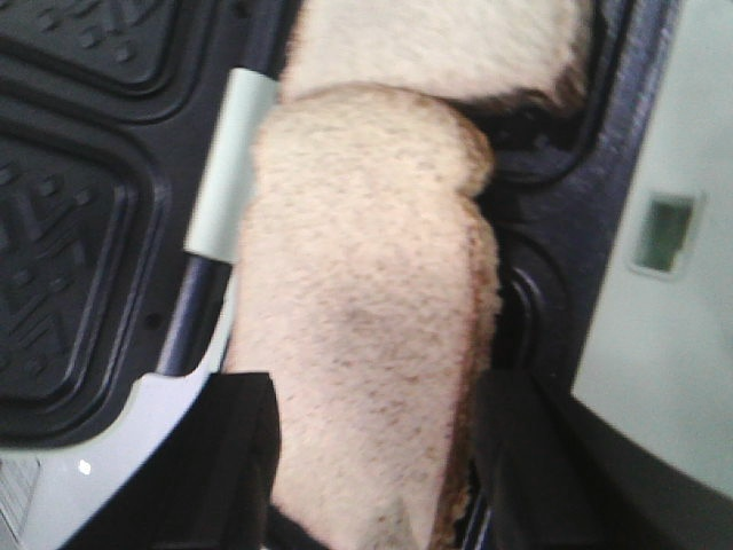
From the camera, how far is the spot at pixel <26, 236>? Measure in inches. approximately 7.8 in
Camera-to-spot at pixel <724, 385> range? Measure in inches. approximately 4.6 in
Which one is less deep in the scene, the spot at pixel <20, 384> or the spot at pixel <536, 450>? the spot at pixel <536, 450>
